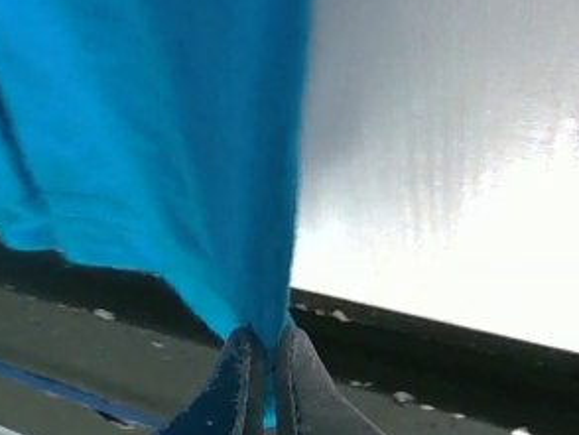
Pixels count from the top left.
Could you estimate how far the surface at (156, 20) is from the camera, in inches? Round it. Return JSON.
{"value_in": 6}
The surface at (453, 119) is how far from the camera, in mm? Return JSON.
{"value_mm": 152}
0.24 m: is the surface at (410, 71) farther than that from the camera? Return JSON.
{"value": false}
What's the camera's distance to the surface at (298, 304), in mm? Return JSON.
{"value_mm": 220}
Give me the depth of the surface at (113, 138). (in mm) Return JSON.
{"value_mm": 189}
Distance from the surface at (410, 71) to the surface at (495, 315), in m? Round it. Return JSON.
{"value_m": 0.07}
